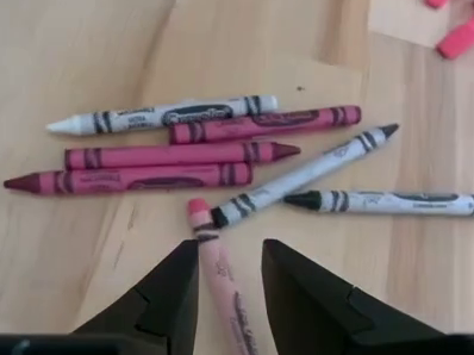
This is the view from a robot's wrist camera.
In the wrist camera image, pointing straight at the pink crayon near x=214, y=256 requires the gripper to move down.
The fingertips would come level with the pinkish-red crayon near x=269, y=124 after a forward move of 59mm.
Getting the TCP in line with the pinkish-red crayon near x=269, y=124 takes 19mm to the right and 25mm up.
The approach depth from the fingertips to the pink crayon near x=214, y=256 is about 27mm.
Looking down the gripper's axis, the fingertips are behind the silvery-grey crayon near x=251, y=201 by 38mm.
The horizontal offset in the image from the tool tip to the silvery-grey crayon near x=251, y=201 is 10mm to the right.
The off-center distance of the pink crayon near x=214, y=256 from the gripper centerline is 4mm to the left.
